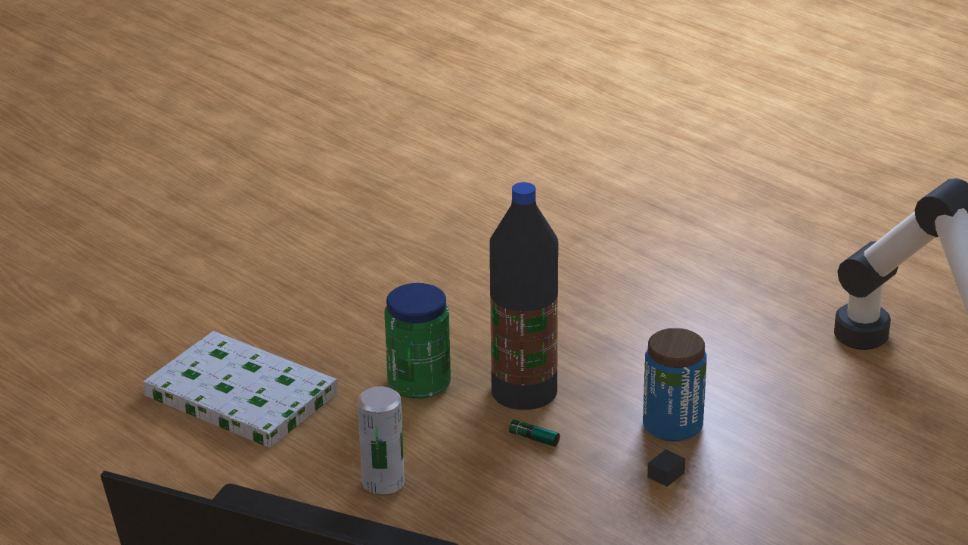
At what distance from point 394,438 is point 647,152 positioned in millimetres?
955

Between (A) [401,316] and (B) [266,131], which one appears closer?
(A) [401,316]

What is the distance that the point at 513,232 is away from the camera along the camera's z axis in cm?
257.3

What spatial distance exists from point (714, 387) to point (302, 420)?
549mm

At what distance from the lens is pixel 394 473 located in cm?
253.0

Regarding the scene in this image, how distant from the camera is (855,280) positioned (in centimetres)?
275.7

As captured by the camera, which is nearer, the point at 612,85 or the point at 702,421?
the point at 702,421

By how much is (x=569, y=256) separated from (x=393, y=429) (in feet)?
2.02

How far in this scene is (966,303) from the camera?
8.303 ft

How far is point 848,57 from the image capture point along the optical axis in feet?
11.71

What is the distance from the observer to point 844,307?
9.287 feet

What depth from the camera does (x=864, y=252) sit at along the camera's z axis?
275.7cm

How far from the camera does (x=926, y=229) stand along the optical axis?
8.664 ft

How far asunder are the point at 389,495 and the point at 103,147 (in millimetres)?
1045

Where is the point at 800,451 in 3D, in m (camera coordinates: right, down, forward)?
(0.404, 0.228, 2.612)

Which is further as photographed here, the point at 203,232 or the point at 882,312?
the point at 203,232

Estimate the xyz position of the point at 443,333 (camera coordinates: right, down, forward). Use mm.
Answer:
(-53, 80, 2681)

